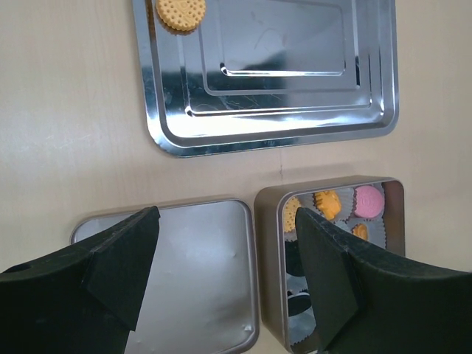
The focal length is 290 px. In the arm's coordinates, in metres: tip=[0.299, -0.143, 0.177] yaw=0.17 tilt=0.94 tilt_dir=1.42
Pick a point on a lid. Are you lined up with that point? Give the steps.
Lid: pixel (199, 280)
Going straight down, the gripper lands at: (171, 194)
Gap right in the picture ~ 0.030 m
Gap up in the picture ~ -0.096 m
Picture right, in the arm's axes = (cos(yaw), sin(yaw)) = (cos(0.17), sin(0.17)) = (0.986, 0.169)
Picture up, in the arm's axes = (-sin(yaw), cos(yaw)) = (-0.169, 0.986)
Move = gap right * picture right + gap up * picture up = 0.030 * (0.986, 0.169) + (-0.096) * (-0.169, 0.986) = (0.046, -0.090) m
New position = tip + move = (0.299, -0.143) + (0.046, -0.090) = (0.345, -0.233) m
Distance to move = sqrt(0.046**2 + (-0.090)**2) = 0.101 m
Lined up (within 0.02 m)? 0.101 >= 0.02, so no
